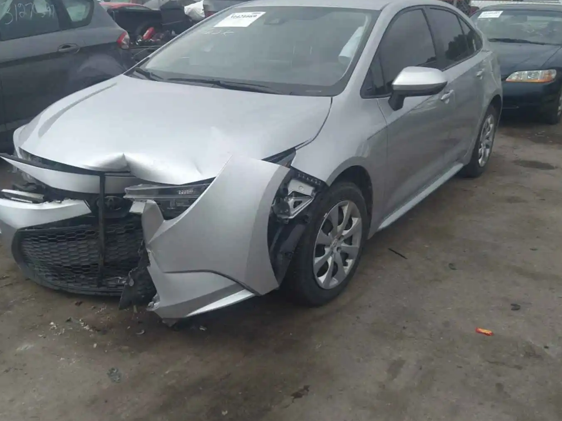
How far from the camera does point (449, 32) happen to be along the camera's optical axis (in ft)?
17.2

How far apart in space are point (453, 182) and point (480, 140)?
45 centimetres

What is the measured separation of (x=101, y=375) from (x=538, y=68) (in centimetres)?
719

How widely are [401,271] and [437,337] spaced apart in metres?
0.81

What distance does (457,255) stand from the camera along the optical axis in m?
4.50

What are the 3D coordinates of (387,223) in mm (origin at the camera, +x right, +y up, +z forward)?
(685, -83, 4232)

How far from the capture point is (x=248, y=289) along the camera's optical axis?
3.08 meters

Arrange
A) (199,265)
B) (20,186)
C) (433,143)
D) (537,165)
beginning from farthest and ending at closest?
1. (537,165)
2. (433,143)
3. (20,186)
4. (199,265)

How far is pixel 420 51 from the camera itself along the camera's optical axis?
4.61 m

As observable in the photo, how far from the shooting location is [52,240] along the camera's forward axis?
3274mm

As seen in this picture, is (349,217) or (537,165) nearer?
(349,217)

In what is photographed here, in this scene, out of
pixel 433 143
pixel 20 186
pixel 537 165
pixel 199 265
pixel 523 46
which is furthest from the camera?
pixel 523 46

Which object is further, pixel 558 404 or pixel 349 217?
pixel 349 217

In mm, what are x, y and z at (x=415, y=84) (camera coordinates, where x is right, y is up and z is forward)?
(784, 736, 3818)

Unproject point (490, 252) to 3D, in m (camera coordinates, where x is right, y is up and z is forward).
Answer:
(1.44, -0.29, 4.56)

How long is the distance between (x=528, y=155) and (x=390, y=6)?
3502 millimetres

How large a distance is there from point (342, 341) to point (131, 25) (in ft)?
39.4

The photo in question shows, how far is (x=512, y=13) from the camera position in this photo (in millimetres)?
9754

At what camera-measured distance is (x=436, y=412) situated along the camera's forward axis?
2861mm

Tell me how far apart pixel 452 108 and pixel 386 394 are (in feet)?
8.76

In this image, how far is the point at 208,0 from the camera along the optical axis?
36.1 feet

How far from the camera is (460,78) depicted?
5.11 m

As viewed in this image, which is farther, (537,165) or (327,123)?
(537,165)
